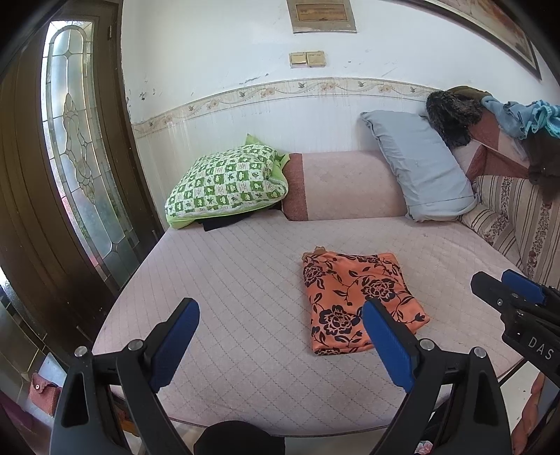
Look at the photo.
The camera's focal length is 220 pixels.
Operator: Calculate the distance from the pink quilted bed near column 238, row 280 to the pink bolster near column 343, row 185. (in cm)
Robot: 54.4 cm
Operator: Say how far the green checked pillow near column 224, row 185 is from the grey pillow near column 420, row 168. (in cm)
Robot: 73.5 cm
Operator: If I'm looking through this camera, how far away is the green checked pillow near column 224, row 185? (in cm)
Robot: 73.1 cm
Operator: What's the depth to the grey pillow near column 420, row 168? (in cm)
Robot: 65.2 cm
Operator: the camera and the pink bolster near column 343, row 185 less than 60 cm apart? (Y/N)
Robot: N
